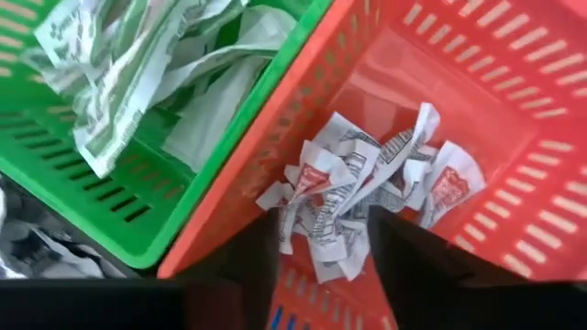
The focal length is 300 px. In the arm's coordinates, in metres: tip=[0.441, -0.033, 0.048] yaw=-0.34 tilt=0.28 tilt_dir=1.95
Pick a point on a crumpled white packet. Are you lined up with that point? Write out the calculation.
Crumpled white packet: at (320, 225)
Where the gripper would land: (328, 201)
Error right in the image ≈ -0.004 m
Error up in the image ≈ -0.011 m
Image right, in the arm's axes = (cos(yaw), sin(yaw)) = (cos(-0.34), sin(-0.34)) = (0.943, -0.333)
Image up, in the arm's axes = (-sin(yaw), cos(yaw)) = (0.333, 0.943)
Move = error right × image right + error up × image up = -0.004 × (0.943, -0.333) + (-0.011) × (0.333, 0.943) = (-0.007, -0.009) m
Target = tip + move = (0.441, -0.033) + (-0.007, -0.009) = (0.434, -0.042) m
Distance to move = √((-0.007)² + (-0.009)²) = 0.011 m
Lined up (within 0.02 m)? 0.011 < 0.02, so yes
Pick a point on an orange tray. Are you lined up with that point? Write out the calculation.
Orange tray: at (514, 109)
Where the gripper would land: (328, 201)
Error right in the image ≈ 0.081 m
Error up in the image ≈ 0.040 m
Image right, in the arm's axes = (cos(yaw), sin(yaw)) = (cos(-0.34), sin(-0.34)) = (0.943, -0.333)
Image up, in the arm's axes = (-sin(yaw), cos(yaw)) = (0.333, 0.943)
Move = error right × image right + error up × image up = 0.081 × (0.943, -0.333) + 0.040 × (0.333, 0.943) = (0.090, 0.011) m
Target = tip + move = (0.441, -0.033) + (0.090, 0.011) = (0.531, -0.022) m
Distance to move = √(0.090² + 0.011²) = 0.091 m
Lined up (within 0.02 m)? 0.091 ≥ 0.02, so no
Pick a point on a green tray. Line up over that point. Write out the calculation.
Green tray: at (111, 183)
Where the gripper would land: (328, 201)
Error right in the image ≈ -0.092 m
Error up in the image ≈ 0.008 m
Image right, in the arm's axes = (cos(yaw), sin(yaw)) = (cos(-0.34), sin(-0.34)) = (0.943, -0.333)
Image up, in the arm's axes = (-sin(yaw), cos(yaw)) = (0.333, 0.943)
Move = error right × image right + error up × image up = -0.092 × (0.943, -0.333) + 0.008 × (0.333, 0.943) = (-0.084, 0.038) m
Target = tip + move = (0.441, -0.033) + (-0.084, 0.038) = (0.357, 0.005) m
Distance to move = √((-0.084)² + 0.038²) = 0.092 m
Lined up before the move (within 0.02 m)? 0.092 ≥ 0.02, so no
